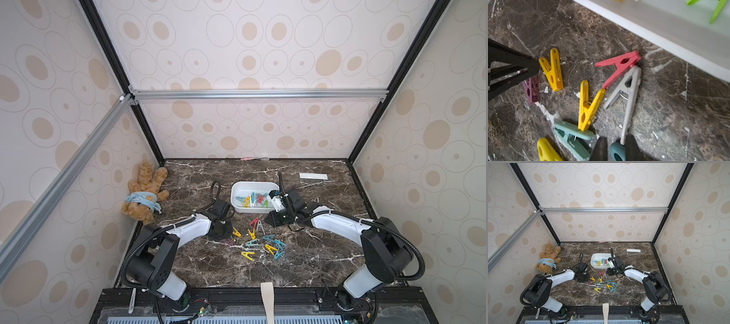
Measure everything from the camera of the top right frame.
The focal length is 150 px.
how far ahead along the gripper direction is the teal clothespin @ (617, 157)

~1.5 inches

